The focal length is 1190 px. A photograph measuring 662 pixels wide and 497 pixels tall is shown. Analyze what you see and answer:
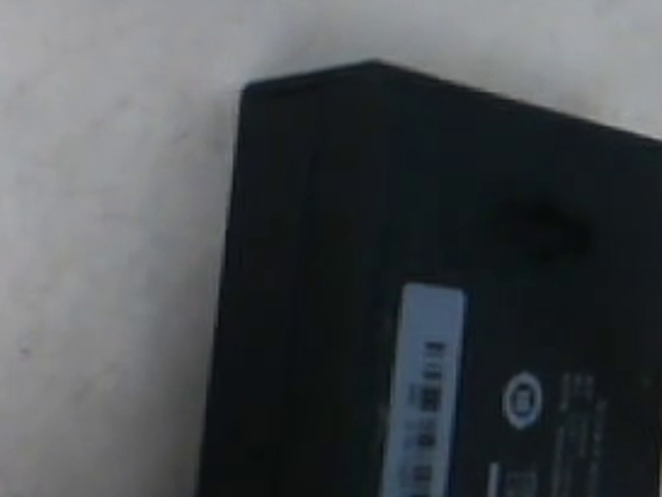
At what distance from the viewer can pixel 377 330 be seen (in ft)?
0.391

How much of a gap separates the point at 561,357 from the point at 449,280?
1.9cm

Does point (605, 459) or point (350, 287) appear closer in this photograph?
point (350, 287)

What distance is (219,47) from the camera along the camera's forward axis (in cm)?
13.7

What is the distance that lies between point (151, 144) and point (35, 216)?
0.017m

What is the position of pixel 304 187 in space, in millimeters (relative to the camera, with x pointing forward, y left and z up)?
(126, 3, 6)

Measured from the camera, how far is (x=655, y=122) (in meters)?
0.189

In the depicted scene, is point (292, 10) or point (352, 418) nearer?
point (352, 418)

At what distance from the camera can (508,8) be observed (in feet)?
0.551

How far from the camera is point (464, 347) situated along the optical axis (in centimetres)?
12.7

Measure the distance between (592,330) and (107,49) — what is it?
0.062 meters

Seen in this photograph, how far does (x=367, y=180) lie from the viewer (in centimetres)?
12.0

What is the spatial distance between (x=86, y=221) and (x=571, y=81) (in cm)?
8.0

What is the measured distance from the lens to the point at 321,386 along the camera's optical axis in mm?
120

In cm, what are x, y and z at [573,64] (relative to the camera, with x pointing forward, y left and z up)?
(17.7, -3.3, 2.6)

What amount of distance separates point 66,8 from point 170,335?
37mm

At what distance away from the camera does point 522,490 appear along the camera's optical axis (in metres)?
0.133

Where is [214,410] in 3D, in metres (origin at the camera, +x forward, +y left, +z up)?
(0.131, 0.013, -0.018)

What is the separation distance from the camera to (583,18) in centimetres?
17.8
